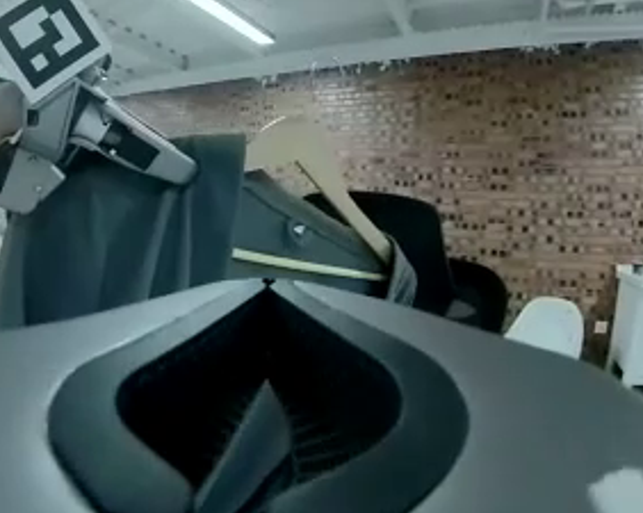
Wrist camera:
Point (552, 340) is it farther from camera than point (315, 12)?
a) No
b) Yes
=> a) No
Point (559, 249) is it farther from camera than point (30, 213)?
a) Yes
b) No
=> a) Yes
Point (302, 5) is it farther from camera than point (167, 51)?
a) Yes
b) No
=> b) No
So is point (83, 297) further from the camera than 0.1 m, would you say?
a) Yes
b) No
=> a) Yes
